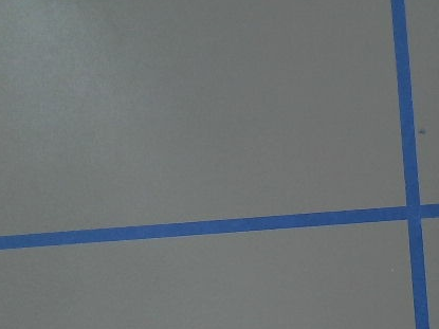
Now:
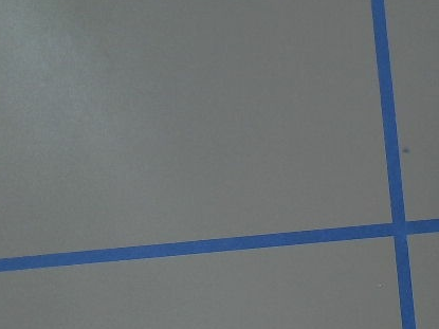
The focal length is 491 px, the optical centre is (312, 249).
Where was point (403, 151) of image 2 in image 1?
[419, 133]
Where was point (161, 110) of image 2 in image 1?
[170, 86]
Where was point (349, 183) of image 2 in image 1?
[363, 164]
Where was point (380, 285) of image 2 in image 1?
[392, 269]
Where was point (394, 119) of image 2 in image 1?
[410, 99]
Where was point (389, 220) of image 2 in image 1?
[404, 203]
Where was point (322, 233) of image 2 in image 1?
[334, 215]
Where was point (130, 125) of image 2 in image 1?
[138, 100]
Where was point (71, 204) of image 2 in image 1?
[76, 181]
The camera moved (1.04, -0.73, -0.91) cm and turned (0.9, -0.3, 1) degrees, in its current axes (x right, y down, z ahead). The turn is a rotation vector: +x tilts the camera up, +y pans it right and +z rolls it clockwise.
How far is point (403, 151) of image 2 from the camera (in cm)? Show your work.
Same point in image 1: (419, 133)
Lens distortion: small
With the camera's turn undone = (419, 133) rotated by (-0.9, 0.3, -1) degrees = (419, 139)
Disparity in x = 419 - 403 = 16 px
Pixels from centre = 419 - 312 = 107 px
Depth = (focal length * move right - pixels from centre * move ahead) / disparity = (491 * 1.04 - 107 * (-0.91)) / 16 = (510.64 - (-97.37)) / 16 = 608.01 / 16 = 38.0 cm
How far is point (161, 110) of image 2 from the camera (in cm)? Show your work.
Same point in image 1: (170, 86)
Lens distortion: small
With the camera's turn undone = (170, 86) rotated by (-0.9, 0.3, -1) degrees = (171, 97)
Disparity in y = 97 - 110 = -13 px
Pixels from centre = 97 - 249 = -152 px
Depth = (focal length * move down - pixels from centre * move ahead) / disparity = (491 * (-0.73) - (-152) * (-0.91)) / (-13) = (-358.43 - 138.32) / (-13) = -496.75 / (-13) = 38.2 cm
